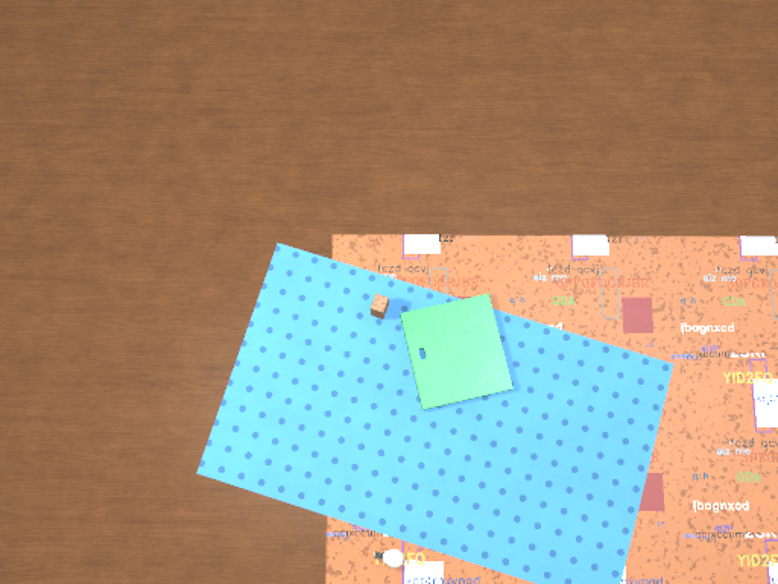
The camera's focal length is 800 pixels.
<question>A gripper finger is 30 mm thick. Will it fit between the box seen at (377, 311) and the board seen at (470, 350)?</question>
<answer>No</answer>
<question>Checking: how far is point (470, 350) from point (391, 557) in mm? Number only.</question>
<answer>293</answer>
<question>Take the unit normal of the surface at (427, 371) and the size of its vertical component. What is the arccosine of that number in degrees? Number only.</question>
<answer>0</answer>
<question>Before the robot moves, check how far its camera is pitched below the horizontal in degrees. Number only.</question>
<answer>79</answer>
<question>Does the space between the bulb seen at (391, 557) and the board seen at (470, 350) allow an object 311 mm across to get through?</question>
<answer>No</answer>
